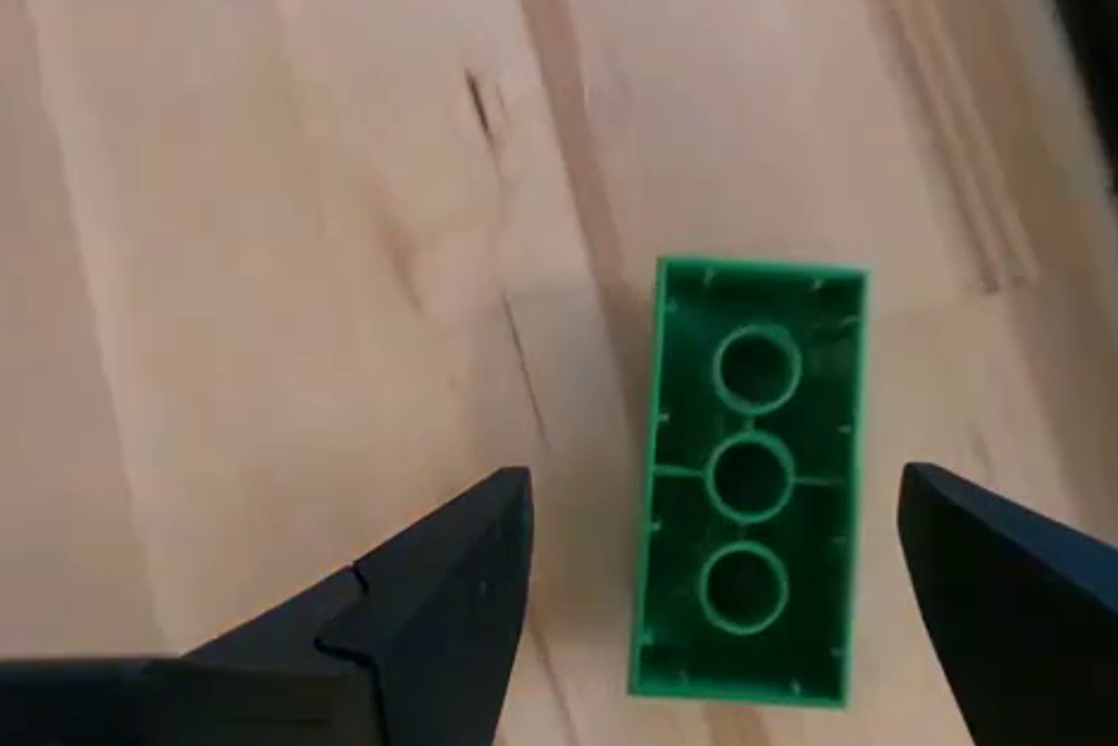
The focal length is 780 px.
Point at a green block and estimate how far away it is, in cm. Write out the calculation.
Location: (749, 508)
Edge pixels: (737, 698), (764, 263)
Apparent size = sqrt((764 - 737)^2 + (698 - 263)^2) = 436 px
Real size ≈ 6.4 cm
Distance = focal length * real size / apparent size = 780 * 6.4 / 436 = 11.4 cm
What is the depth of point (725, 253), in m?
0.142
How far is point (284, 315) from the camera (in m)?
0.140
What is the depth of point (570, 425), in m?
0.139
